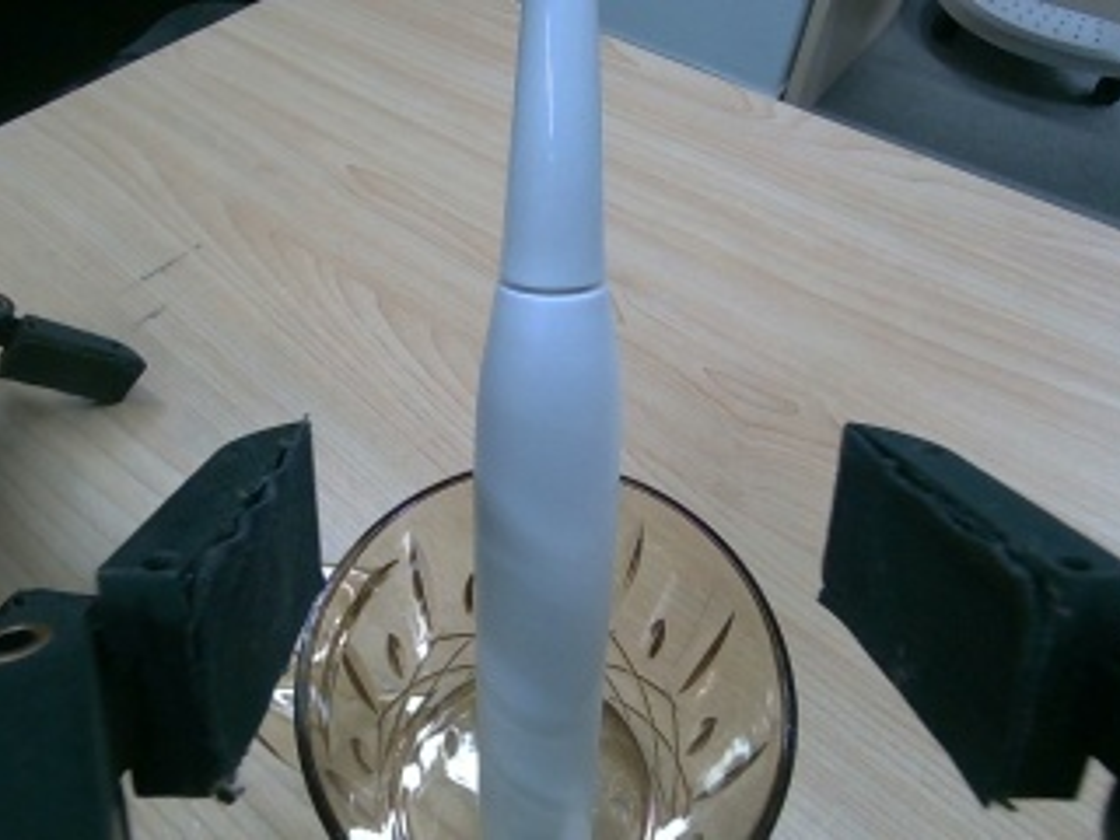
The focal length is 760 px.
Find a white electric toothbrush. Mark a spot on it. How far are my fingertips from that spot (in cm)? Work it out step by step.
Where the fingertips would meet: at (570, 463), depth ~ 11.2 cm
White electric toothbrush: at (551, 376), depth ~ 9.0 cm
Ahead = object depth - fingertip depth = 9.0 - 11.2 = -2.2 cm
Right of the fingertips ~ -0.4 cm
Down from the fingertips ~ -1.2 cm
Distance = sqrt(ahead**2 + right**2 + down**2) = sqrt((-2.2)**2 + (-0.4)**2 + (-1.2)**2) = 2.5 cm
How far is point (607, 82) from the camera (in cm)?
40.3
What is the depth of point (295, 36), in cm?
43.2
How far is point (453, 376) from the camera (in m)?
0.285
